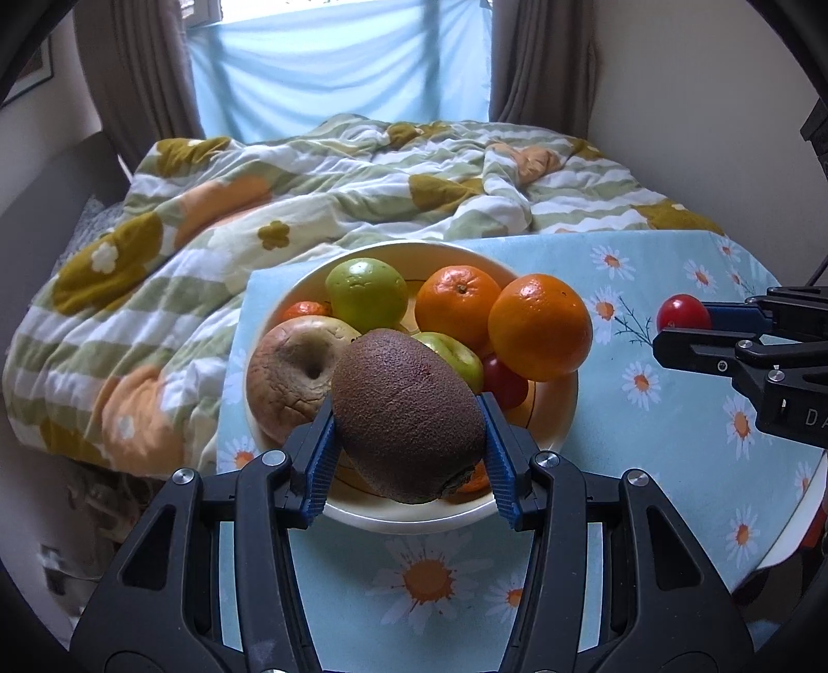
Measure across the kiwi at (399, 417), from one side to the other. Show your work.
Real size ~ 4.5 cm
Opposite edges: (345, 451), (463, 380)
Apparent size = sqrt((463 - 345)**2 + (451 - 380)**2) = 138 px
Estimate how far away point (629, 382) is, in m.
0.195
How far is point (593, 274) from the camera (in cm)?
26.9
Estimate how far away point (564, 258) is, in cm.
28.3
